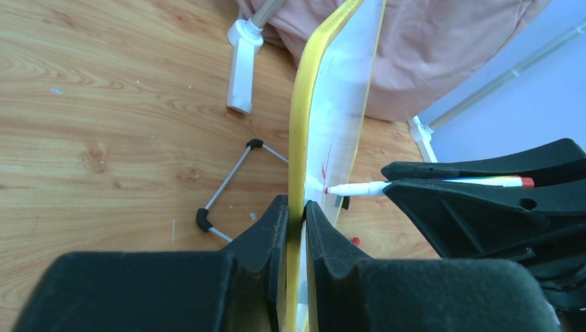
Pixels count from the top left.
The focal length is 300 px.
Query: Sideways adjustment for the marker (mm)? A rough figure will do. Format: JSON Use signs: + is right.
Result: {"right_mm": 47}
Query: Report the distance the marker lies ahead of the fingertips along the gripper's heading. Report lengths in mm. A rough figure will do. Format: JSON
Result: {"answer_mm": 35}
